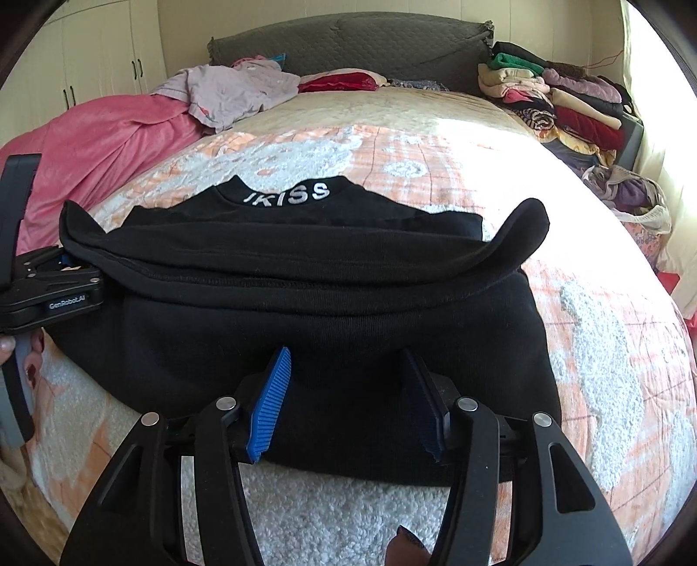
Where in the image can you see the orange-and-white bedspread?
(588, 304)

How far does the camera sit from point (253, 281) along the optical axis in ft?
0.450

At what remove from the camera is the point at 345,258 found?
14.2cm

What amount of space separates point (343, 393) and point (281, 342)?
37mm

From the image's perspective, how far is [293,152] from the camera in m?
0.398

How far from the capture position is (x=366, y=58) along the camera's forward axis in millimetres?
1323

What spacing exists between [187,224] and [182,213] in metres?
0.105

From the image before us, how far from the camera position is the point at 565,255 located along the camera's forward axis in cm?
20.6

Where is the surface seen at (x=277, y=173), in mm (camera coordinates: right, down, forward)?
(-97, -158, 344)

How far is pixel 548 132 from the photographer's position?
2.971 feet

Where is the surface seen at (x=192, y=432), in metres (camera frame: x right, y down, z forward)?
(-0.047, 0.045, 0.063)

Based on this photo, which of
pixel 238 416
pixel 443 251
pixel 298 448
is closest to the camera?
pixel 238 416

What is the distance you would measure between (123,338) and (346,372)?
13.6 centimetres

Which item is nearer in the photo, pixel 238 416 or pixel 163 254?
pixel 238 416

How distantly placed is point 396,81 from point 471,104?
66.6 centimetres

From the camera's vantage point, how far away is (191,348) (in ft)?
0.390

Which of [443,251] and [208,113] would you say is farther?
[208,113]

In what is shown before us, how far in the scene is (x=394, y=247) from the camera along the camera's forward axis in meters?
0.145
